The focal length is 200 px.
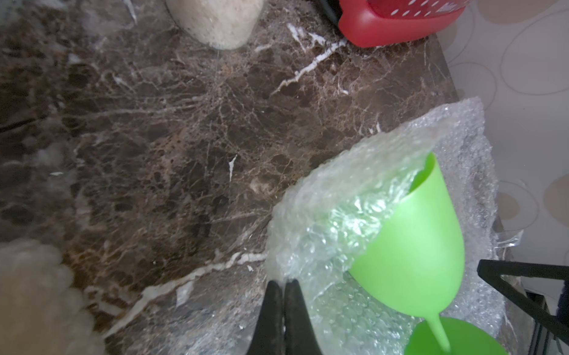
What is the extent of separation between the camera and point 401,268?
120mm

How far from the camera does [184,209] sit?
0.13 m

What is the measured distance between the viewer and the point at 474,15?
1.146 ft

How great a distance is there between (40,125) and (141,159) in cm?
4.5

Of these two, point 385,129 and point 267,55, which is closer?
point 267,55

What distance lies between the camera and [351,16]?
189 millimetres

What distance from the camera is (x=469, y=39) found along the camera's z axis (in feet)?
1.20

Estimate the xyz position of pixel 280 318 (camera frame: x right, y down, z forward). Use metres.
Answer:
(-0.002, 0.047, 0.073)

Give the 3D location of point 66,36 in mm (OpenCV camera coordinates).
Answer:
(-120, -73, 110)

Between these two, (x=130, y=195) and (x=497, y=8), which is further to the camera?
(x=497, y=8)

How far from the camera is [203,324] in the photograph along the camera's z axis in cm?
12.3

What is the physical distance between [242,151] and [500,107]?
47.4 centimetres

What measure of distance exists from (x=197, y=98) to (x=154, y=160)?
0.157 feet

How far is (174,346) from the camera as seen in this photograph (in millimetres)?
115

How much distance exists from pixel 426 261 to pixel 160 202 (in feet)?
0.52

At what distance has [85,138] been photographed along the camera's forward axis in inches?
4.25

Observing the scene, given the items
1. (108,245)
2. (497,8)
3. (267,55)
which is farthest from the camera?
(497,8)

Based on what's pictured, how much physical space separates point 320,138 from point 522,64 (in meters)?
0.40

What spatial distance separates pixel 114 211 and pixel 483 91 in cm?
54.9

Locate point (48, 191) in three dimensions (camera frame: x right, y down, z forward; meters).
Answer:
(-0.116, 0.006, 0.099)

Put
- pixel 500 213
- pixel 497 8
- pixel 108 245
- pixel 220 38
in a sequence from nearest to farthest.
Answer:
pixel 108 245, pixel 220 38, pixel 497 8, pixel 500 213

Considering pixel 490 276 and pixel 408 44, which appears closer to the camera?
pixel 490 276

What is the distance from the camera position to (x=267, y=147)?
160 mm
